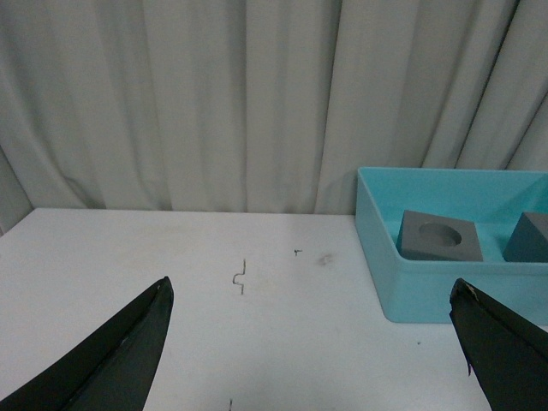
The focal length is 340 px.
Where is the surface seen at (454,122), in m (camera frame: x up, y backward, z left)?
(0.131, -0.507, -0.270)

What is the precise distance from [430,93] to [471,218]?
23.5 cm

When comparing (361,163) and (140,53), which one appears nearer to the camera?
(140,53)

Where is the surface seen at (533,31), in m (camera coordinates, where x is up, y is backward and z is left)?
(0.228, -0.433, -0.331)

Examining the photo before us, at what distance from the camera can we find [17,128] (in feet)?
1.684

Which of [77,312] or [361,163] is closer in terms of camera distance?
[77,312]

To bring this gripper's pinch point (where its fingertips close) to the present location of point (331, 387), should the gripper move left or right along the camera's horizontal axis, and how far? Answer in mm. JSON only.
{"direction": "right", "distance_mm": 50}

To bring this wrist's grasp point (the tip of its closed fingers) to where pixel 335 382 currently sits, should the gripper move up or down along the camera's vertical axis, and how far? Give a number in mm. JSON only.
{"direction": "down", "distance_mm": 154}

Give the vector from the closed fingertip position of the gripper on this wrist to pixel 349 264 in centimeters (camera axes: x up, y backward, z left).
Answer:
(-5.7, -39.8, -10.3)

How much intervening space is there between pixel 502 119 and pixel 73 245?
2.231ft

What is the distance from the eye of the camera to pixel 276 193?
58.7 cm

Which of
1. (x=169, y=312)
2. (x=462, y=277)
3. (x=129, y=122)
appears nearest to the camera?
(x=169, y=312)

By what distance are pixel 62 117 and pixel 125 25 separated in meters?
0.176

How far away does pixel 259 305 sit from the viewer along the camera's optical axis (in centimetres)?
43.4

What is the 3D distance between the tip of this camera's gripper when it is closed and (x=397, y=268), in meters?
0.292

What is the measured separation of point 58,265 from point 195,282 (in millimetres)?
208

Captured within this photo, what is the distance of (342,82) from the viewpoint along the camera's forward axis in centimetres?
46.1

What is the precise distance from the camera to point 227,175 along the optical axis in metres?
0.565

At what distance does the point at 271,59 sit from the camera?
0.449m

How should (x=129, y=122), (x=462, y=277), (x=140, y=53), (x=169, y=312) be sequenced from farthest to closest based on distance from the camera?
(x=129, y=122) → (x=140, y=53) → (x=462, y=277) → (x=169, y=312)

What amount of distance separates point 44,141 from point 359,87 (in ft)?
1.601

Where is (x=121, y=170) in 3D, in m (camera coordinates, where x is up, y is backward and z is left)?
(0.065, -0.560, 0.251)

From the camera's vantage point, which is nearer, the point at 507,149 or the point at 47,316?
the point at 47,316

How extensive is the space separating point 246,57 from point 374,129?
0.212 metres

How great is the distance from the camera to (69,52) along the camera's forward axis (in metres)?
0.451

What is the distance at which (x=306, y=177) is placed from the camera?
0.566 metres

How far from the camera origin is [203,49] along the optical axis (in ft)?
1.479
